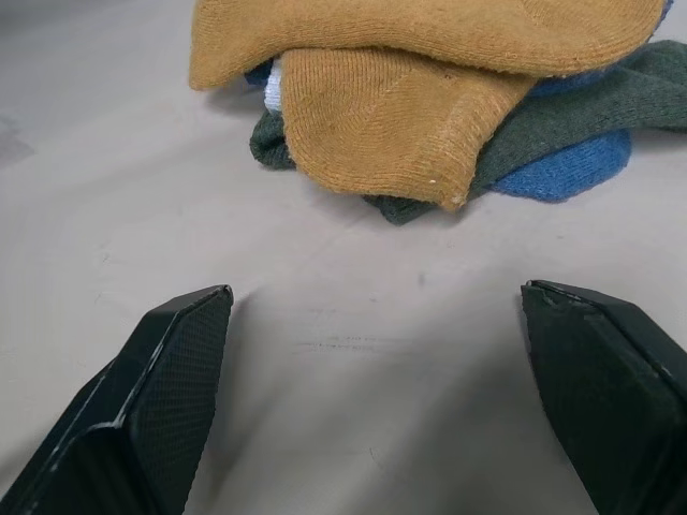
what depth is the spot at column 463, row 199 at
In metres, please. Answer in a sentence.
The distance from the camera to the spot at column 463, row 199 is 0.103 m.
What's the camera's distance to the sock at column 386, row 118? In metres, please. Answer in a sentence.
Measured from the camera, the sock at column 386, row 118 is 0.113 m away.
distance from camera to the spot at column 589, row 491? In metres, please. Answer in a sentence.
The z-distance from the camera to the spot at column 589, row 491 is 0.069 m.
